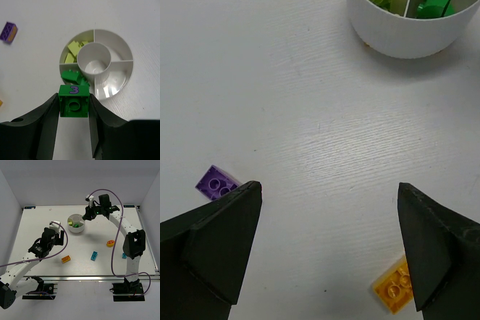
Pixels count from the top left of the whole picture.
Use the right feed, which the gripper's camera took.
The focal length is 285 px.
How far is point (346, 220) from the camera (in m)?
0.320
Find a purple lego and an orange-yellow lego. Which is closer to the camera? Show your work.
Purple lego: at (216, 182), depth ≈ 31.6 cm
Orange-yellow lego: at (396, 293), depth ≈ 28.4 cm
Compare the depths: 28.4 < 31.6
Closer to the camera: orange-yellow lego
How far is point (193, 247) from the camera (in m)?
0.082
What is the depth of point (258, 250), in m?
0.319
